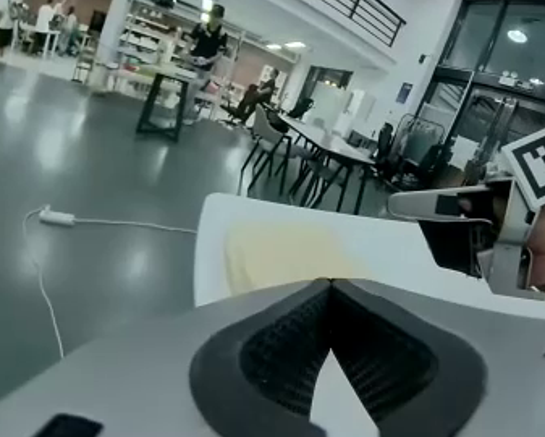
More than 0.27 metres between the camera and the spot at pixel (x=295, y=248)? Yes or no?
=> yes
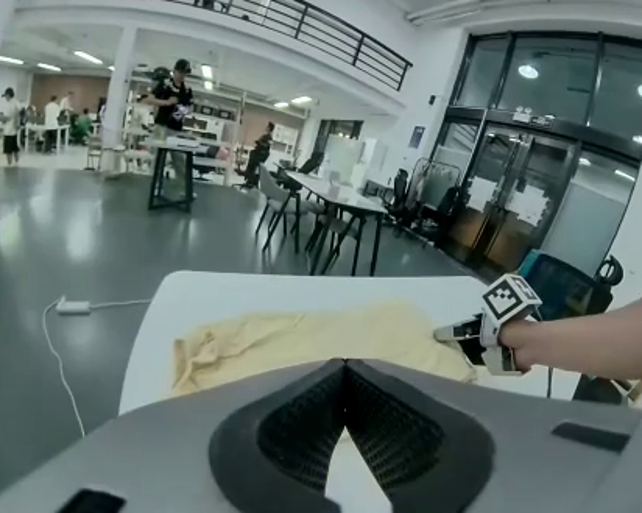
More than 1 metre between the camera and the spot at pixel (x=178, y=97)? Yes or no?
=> yes
